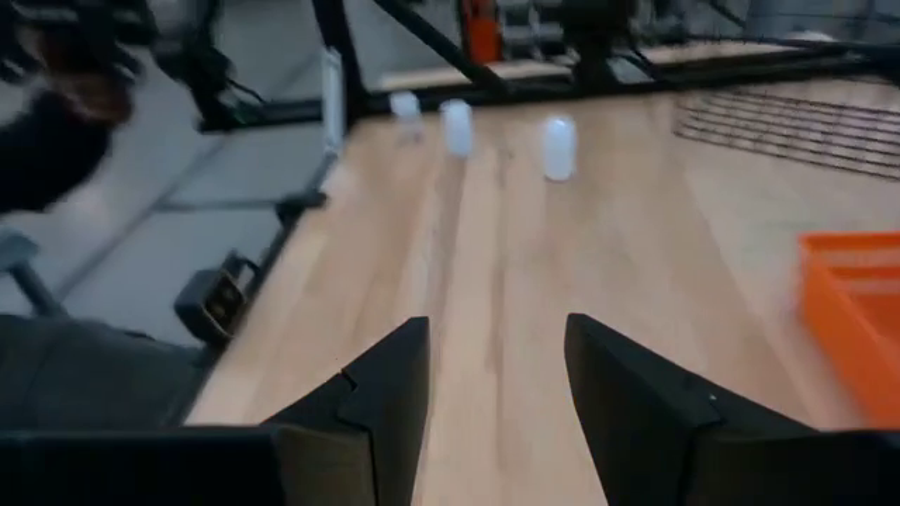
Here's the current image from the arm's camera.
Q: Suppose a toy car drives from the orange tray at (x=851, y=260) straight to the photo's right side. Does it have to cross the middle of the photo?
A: no
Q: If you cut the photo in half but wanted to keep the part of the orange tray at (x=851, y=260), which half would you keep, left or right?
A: right
